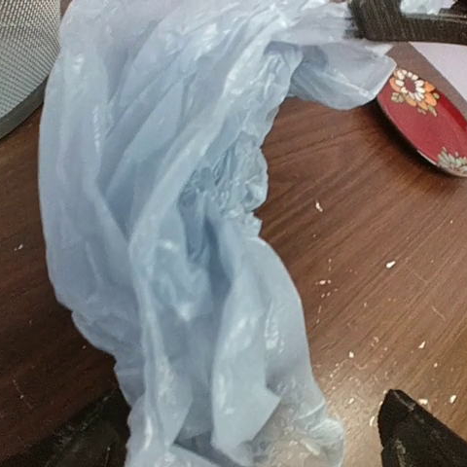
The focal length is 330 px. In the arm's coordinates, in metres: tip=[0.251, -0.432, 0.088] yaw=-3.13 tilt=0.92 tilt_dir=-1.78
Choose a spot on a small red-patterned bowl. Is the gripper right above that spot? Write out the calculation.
Small red-patterned bowl: at (422, 114)
Going straight down, the gripper lands at: (212, 405)
Error right in the picture ≈ 0.214 m
Error up in the picture ≈ 0.281 m
Picture right, in the arm's axes = (cos(yaw), sin(yaw)) = (cos(-3.13), sin(-3.13)) = (-1.000, -0.012)
Picture up, in the arm's axes = (-sin(yaw), cos(yaw)) = (0.012, -1.000)
Move = error right * picture right + error up * picture up = 0.214 * (-1.000, -0.012) + 0.281 * (0.012, -1.000) = (-0.211, -0.284) m
Target = tip + move = (0.251, -0.432) + (-0.211, -0.284) = (0.040, -0.716) m
Length of the move = sqrt((-0.211)^2 + (-0.284)^2) = 0.354 m
Lined up (within 0.02 m)? 0.354 >= 0.02, so no
